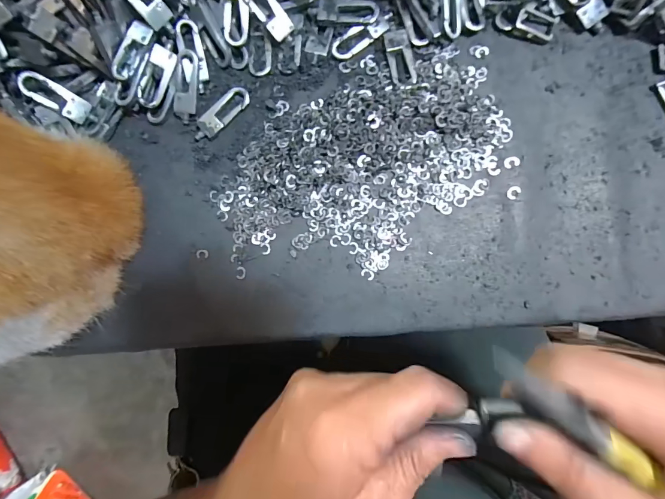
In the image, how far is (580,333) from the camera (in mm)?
757

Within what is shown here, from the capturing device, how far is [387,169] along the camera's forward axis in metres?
0.225

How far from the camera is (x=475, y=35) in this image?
0.748 feet

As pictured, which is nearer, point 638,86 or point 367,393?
point 367,393

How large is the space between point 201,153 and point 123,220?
6.6 centimetres

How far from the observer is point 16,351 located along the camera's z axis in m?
0.174

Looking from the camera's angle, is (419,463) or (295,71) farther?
(295,71)

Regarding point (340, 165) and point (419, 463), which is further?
point (340, 165)

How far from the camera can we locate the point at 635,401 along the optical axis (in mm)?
127

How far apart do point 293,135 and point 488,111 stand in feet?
0.401

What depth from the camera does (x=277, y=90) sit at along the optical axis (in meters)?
0.230

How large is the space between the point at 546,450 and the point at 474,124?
0.172 m

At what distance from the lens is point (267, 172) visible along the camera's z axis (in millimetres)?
218

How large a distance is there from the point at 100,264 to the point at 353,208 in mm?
152

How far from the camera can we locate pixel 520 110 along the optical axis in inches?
8.86

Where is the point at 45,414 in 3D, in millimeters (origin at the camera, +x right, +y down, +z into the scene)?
(-858, 493, 1024)

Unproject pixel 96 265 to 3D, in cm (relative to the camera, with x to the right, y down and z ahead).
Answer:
(-13.2, 0.8, 19.0)

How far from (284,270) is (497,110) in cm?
16.7

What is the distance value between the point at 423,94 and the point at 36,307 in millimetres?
245

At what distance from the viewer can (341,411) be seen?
0.140 meters

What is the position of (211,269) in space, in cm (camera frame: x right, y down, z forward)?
(-8.0, 1.3, 22.9)
